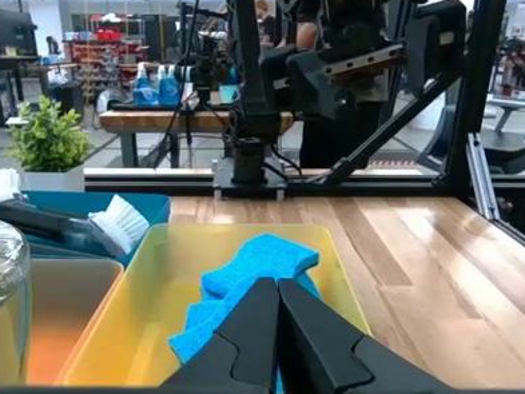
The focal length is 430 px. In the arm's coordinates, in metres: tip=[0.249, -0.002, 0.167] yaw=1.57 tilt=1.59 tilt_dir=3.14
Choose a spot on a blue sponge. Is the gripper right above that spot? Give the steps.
Blue sponge: pixel (294, 257)
Where the gripper would land: below the picture
Offset right in the picture ~ 0.039 m
Offset up in the picture ~ 0.278 m
Picture right, in the arm's axes = (cos(yaw), sin(yaw)) = (cos(1.57), sin(1.57)) = (0.001, 1.000)
Picture up, in the arm's axes = (-sin(yaw), cos(yaw)) = (-1.000, 0.001)
Move = offset right * picture right + offset up * picture up = 0.039 * (0.001, 1.000) + 0.278 * (-1.000, 0.001) = (-0.278, 0.039) m
Target = tip + move = (0.249, -0.002) + (-0.278, 0.039) = (-0.029, 0.037) m
Length of the move = sqrt((-0.278)**2 + 0.039**2) = 0.281 m
Lined up (within 0.02 m)? 0.281 >= 0.02, so no
